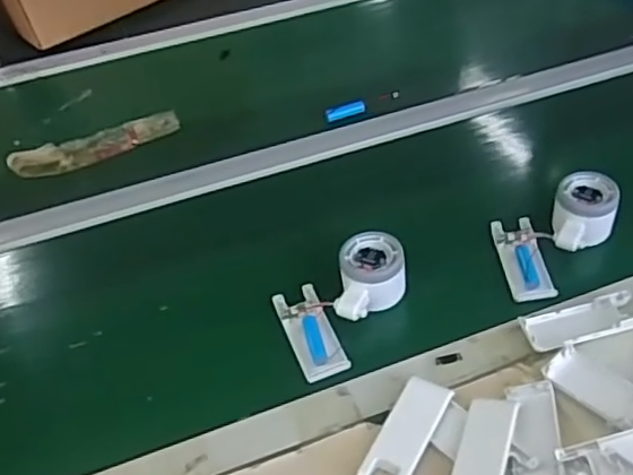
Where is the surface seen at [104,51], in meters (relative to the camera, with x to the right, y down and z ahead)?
(-0.307, -0.272, 1.089)

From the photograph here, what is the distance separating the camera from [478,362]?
0.58 metres

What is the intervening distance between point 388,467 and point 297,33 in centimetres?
68.5

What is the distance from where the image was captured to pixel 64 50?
1072mm

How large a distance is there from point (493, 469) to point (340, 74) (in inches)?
27.40

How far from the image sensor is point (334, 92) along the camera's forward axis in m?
1.04

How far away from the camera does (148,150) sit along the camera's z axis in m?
0.97

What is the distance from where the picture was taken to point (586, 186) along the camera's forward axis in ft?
2.14

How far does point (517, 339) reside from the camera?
1.925ft

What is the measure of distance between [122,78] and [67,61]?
0.14 m

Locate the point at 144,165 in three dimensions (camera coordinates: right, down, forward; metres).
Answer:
(-0.224, -0.092, 0.962)

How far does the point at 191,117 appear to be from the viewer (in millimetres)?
1005

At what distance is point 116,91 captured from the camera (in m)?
0.97

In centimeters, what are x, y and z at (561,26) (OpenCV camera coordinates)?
(44.9, -38.0, 123.7)

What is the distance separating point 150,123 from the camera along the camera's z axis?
0.90 metres
